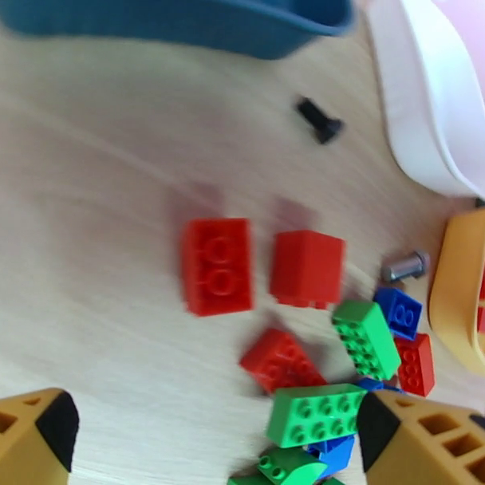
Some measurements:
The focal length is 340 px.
Q: If the yellow tray near (476, 233) were pushed a little toward the right edge of the frame, would it get farther from the centre?
A: yes
Q: Would packing the screw near (326, 127) away shrink the tally of items left of the gripper in the camera's view?
A: no
Q: Suppose two copies of the screw near (326, 127) slid sideways at the same speed in opposite directions. Which way, left or right, is the one that exits the photo last going?
A: left
